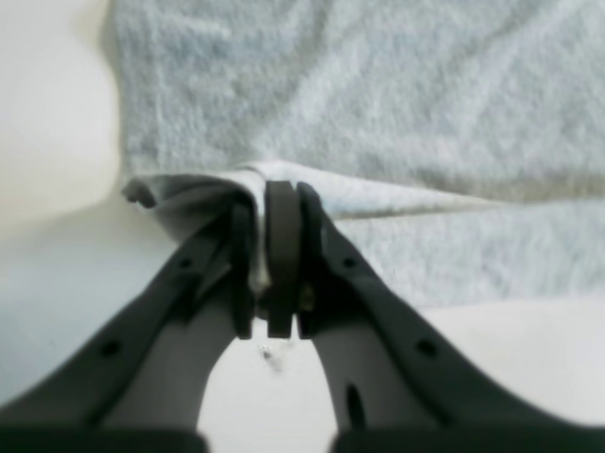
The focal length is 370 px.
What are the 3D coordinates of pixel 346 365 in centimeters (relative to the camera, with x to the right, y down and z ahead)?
(1.0, 3.2, 8.4)

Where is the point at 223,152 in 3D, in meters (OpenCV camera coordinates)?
(-0.042, -0.040, 0.193)

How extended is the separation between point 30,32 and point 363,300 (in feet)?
0.765

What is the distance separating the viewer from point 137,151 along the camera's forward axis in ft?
0.611

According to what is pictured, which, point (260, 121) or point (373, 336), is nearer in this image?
point (373, 336)

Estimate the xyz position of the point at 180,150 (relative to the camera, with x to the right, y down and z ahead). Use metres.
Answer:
(-0.065, -0.040, 0.189)

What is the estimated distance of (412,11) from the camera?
216mm

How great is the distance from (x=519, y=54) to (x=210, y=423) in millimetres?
262

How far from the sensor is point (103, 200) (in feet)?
0.594

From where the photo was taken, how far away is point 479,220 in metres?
0.200

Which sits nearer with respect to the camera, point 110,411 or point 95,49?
point 110,411

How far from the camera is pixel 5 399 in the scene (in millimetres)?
162

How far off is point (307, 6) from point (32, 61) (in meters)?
0.155

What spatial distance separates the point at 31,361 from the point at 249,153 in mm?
149

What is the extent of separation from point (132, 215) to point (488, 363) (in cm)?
19.8

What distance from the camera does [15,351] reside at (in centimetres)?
16.5

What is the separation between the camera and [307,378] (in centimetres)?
18.2

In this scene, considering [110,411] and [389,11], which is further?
[389,11]

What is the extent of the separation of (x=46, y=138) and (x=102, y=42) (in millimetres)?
61

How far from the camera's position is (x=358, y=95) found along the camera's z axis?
0.674 ft

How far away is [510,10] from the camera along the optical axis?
224 millimetres
